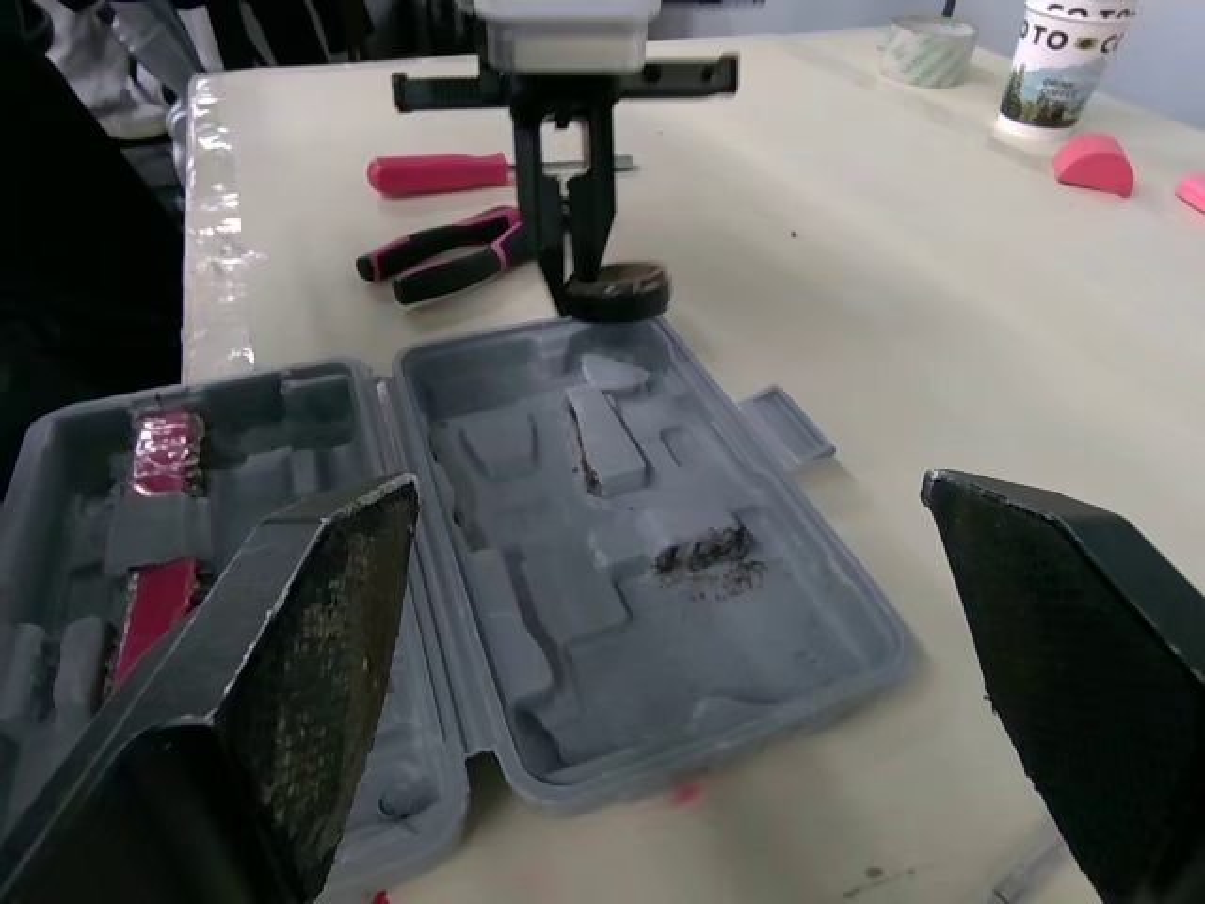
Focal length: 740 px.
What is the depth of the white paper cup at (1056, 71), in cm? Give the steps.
Physical size ≈ 5.8 cm
Edges: (1014, 60), (1097, 83)
Size in the image = √((1097 - 1014)² + (83 - 60)²) = 86 px
Depth = focal length · physical size / size in the image = 740 · 5.8 / 86 = 49.9 cm
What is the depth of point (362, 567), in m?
0.08
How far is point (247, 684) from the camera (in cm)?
5.8
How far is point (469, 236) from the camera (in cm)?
40.7
